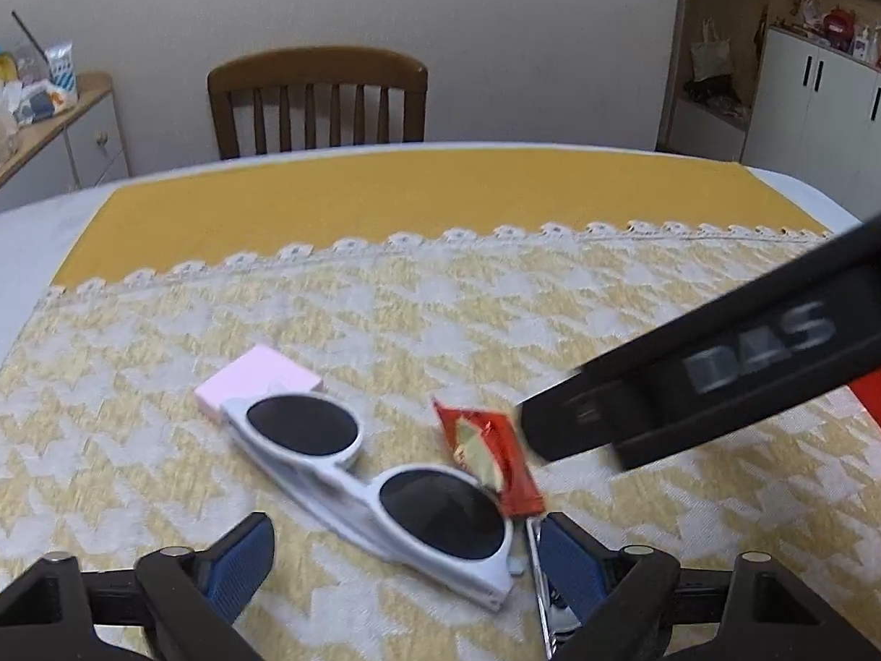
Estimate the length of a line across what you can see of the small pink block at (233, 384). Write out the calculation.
Actual size ≈ 4.7 cm
Edge pixels: (195, 398), (296, 363)
Apparent size = √((296 - 195)² + (398 - 363)²) = 107 px
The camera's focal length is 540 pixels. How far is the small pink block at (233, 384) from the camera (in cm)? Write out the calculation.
Distance from the camera = focal length × actual size / apparent size = 540 × 4.7 / 107 = 23.7 cm
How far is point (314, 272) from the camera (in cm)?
31.0
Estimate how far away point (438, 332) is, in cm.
27.0
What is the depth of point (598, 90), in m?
1.091
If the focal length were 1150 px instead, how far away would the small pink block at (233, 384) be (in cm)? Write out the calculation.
Distance from the camera = focal length × actual size / apparent size = 1150 × 4.7 / 107 = 50.5 cm
